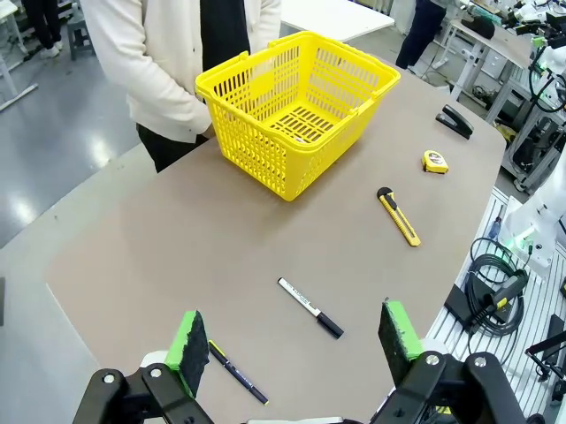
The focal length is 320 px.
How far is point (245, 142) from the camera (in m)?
0.548
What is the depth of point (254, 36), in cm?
69.7
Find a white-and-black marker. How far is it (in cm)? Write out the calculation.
Location: (325, 321)
Edge pixels: (278, 280), (340, 335)
Size in the image = √((340 − 278)² + (335 − 280)²) = 83 px
Actual size ≈ 13.6 cm
Depth = focal length × actual size ÷ size in the image = 320 × 13.6 ÷ 83 = 52.4 cm
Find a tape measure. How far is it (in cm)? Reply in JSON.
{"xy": [435, 163], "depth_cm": 70.1}
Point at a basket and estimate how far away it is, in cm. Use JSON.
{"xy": [292, 103], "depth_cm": 76.9}
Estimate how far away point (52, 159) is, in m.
1.768
